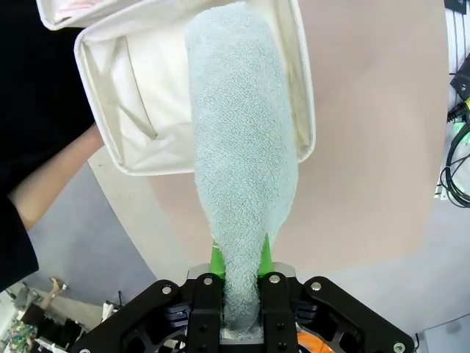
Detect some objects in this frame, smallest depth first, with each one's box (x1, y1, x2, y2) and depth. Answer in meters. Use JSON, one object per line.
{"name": "white fabric storage bin", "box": [75, 0, 315, 176], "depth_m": 0.385}
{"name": "black cable", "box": [439, 123, 470, 208], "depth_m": 0.451}

